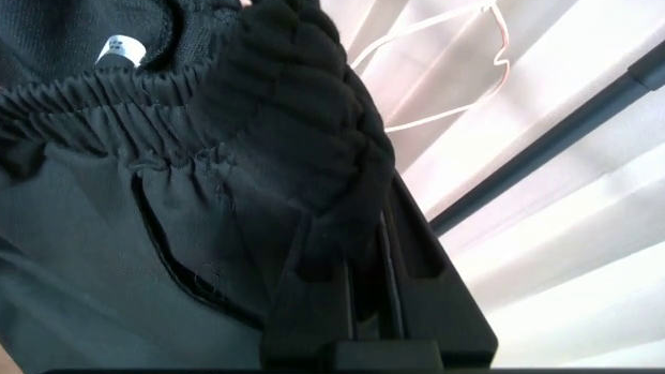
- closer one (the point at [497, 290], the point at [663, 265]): The point at [663, 265]
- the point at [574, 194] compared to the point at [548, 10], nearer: The point at [548, 10]
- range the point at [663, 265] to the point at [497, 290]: 336 millimetres
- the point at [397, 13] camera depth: 693 millimetres
